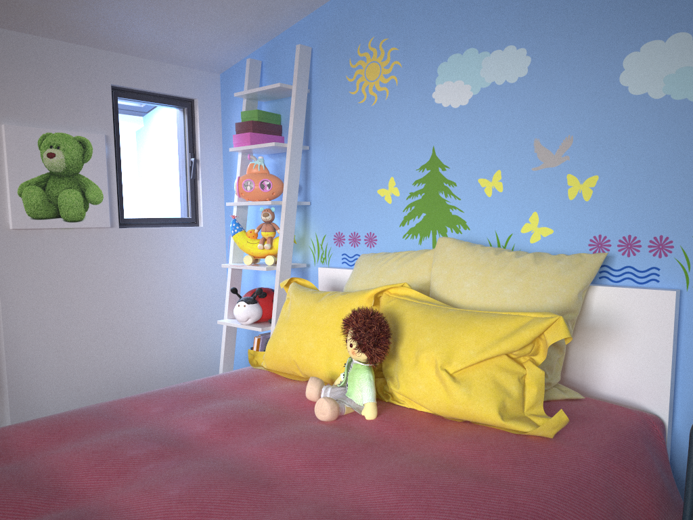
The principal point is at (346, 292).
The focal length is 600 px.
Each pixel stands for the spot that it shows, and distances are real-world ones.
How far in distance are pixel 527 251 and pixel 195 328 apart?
1.91 m

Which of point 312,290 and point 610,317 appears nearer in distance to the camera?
point 610,317

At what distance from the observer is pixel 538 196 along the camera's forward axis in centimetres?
221

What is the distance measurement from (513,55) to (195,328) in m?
2.14

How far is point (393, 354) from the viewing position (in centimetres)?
187

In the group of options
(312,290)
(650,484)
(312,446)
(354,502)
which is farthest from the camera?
(312,290)

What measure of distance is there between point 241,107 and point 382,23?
0.99 metres

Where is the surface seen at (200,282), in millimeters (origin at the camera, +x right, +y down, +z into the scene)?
(-817, -58, 3357)

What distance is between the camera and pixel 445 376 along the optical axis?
65.3 inches

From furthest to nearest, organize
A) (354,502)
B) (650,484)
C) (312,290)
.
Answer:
(312,290)
(650,484)
(354,502)

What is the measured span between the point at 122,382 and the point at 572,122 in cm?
239

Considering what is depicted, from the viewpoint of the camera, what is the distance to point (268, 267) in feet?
9.19

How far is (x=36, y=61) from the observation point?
2.63 m

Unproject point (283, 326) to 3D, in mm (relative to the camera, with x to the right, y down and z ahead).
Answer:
(-233, 122, 2209)

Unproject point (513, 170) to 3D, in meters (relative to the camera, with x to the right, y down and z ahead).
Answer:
(0.63, -0.46, 2.26)

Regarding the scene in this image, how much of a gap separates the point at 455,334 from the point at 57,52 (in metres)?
2.23

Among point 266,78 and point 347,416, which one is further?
point 266,78

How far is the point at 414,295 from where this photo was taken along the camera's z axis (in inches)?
78.4

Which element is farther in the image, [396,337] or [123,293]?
[123,293]

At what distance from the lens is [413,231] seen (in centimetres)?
259

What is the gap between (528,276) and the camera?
6.41 feet

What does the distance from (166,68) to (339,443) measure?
7.83ft

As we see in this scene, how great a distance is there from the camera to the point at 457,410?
1.66 metres
